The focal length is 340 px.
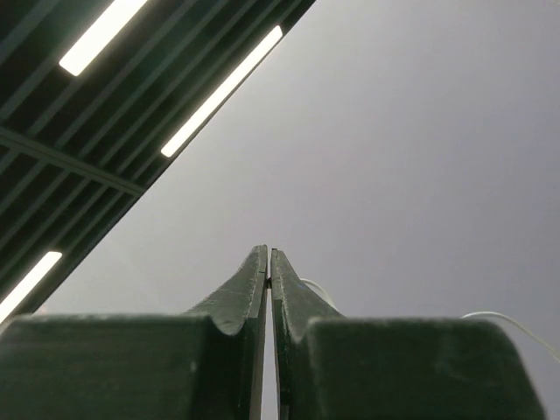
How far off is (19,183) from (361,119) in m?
1.76

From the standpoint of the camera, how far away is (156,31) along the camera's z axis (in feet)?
5.55

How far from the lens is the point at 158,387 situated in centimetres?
3.0

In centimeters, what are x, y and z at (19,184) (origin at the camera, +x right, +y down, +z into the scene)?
(-124.1, -14.2, 166.1)

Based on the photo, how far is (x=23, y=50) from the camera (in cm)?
135.8

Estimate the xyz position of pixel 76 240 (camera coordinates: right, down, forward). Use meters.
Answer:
(-1.289, 0.177, 2.233)

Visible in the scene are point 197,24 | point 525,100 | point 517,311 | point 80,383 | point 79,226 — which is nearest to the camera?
point 80,383

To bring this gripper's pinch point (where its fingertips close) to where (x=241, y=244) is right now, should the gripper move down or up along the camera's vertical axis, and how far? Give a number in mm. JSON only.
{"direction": "down", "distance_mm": 37}

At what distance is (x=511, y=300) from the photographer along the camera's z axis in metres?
0.49

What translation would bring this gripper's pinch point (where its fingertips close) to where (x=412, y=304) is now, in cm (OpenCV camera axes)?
(21.3, 12.0, 36.9)

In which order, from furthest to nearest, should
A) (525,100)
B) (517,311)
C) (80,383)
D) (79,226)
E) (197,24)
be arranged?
(79,226), (197,24), (525,100), (517,311), (80,383)

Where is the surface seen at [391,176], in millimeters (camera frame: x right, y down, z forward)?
(193, -60, 559)

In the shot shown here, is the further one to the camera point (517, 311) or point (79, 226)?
point (79, 226)

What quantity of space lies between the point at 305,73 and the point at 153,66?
1.48 meters

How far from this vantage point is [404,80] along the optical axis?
58.1 centimetres

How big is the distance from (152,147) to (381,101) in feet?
6.22

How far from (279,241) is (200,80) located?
5.961ft

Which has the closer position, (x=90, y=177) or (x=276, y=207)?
(x=276, y=207)

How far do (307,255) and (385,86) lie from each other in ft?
1.05

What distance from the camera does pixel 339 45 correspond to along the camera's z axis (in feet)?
2.05

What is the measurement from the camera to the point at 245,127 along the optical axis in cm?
64.2

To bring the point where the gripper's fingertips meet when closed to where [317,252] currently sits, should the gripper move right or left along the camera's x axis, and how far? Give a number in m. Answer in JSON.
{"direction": "right", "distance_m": 0.074}

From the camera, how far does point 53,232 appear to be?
2.06 metres

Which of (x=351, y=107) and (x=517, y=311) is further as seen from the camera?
(x=351, y=107)

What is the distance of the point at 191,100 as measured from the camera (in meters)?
2.19

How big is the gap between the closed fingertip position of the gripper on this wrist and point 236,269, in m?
0.46

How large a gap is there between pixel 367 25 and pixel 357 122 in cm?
18.7
